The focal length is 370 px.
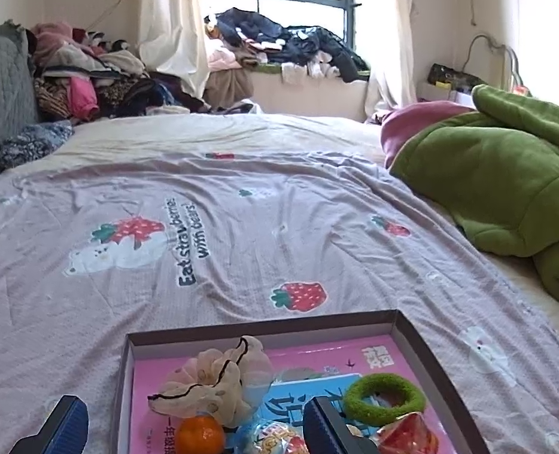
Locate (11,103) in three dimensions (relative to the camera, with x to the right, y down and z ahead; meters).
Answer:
(-0.976, -0.547, 1.104)

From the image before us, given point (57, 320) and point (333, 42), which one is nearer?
point (57, 320)

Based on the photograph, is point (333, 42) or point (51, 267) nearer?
point (51, 267)

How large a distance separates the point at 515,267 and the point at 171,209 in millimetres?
656

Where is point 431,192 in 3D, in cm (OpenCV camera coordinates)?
(34.9, -9.2, 80.0)

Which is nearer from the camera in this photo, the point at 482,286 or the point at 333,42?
the point at 482,286

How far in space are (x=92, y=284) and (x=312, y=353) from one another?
29.0 cm

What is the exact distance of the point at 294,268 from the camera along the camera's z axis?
513 millimetres

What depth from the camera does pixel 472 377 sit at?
0.355 m

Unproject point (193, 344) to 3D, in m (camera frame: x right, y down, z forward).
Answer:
(-0.085, 0.117, 0.349)

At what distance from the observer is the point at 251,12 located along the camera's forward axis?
2860 millimetres

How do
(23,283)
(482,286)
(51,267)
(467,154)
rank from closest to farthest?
1. (23,283)
2. (51,267)
3. (482,286)
4. (467,154)

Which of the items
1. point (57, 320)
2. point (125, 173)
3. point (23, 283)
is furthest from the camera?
point (125, 173)

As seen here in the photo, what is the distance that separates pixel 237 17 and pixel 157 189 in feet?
8.787

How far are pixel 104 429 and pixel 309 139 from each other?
3.775 feet

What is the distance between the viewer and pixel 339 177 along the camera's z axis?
2.756 feet

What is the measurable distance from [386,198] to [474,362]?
0.437 m

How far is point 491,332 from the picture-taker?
0.428 m

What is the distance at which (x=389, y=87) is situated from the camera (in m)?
2.781

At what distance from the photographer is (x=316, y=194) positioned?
0.744 m

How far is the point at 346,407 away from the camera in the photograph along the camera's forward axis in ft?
0.947

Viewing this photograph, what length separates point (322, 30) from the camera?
2827 mm

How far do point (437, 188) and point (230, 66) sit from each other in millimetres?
2132
